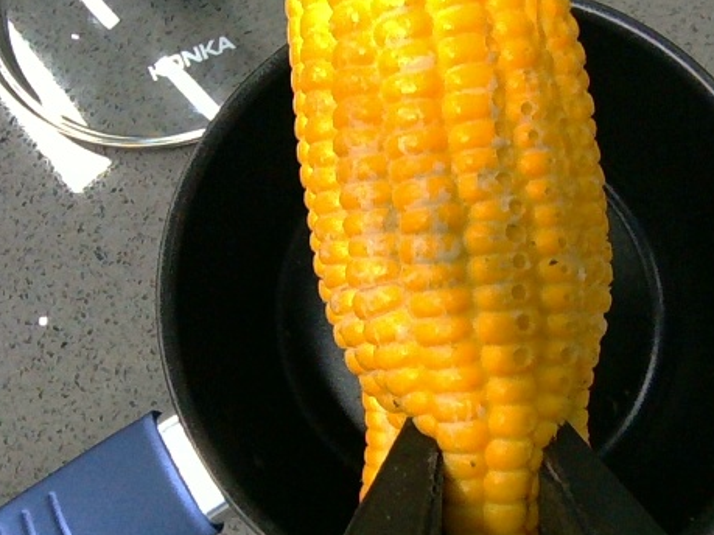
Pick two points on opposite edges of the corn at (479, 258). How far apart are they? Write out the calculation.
Real size ≈ 4.4 cm
Edge pixels: (319, 276), (608, 244)
Size in pixels = √((608 − 319)² + (276 − 244)²) = 291 px
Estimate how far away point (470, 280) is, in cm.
8.4
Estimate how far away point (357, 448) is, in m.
0.23
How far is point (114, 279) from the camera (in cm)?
25.7
